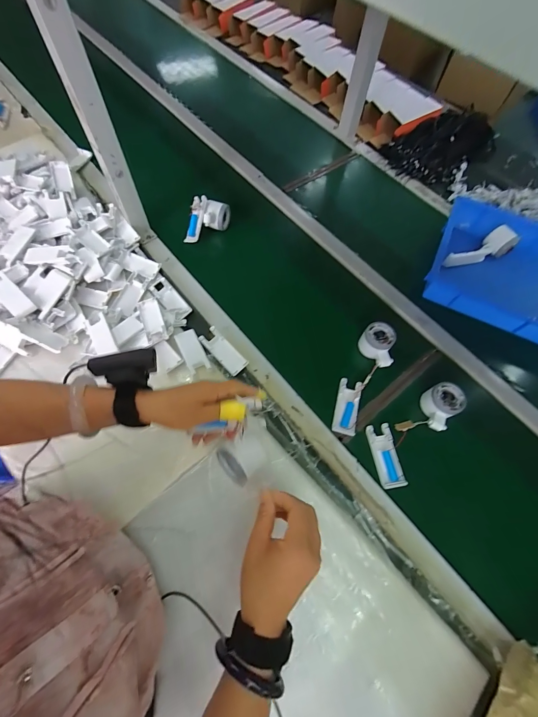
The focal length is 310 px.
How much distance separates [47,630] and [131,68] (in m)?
1.441

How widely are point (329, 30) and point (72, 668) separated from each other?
1.669m

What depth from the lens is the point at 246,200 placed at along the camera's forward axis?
81.5 cm

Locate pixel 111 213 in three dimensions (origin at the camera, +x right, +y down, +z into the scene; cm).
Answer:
(-34.5, -31.7, 67.2)

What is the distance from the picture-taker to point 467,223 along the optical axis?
0.754m

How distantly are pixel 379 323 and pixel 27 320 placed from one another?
0.657m

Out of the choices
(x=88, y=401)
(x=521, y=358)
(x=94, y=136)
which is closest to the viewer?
(x=88, y=401)

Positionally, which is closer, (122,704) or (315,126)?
(122,704)

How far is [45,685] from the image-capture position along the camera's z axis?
0.208m

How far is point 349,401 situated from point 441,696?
408 millimetres

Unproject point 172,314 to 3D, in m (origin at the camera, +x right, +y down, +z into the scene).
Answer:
(-0.194, -0.088, 0.618)

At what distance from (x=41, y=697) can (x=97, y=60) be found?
1.488m

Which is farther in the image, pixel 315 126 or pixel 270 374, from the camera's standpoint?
pixel 315 126

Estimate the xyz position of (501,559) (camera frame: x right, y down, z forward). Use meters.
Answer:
(0.393, 0.341, 0.520)

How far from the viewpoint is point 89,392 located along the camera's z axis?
0.344 m

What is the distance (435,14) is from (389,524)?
56.4 cm

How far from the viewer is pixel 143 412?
341 millimetres

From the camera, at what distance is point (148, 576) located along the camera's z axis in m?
0.389

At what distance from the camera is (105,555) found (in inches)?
14.62

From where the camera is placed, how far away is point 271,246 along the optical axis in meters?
0.762

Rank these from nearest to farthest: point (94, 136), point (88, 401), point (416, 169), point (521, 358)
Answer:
point (88, 401) → point (94, 136) → point (521, 358) → point (416, 169)

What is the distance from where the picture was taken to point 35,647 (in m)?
0.212
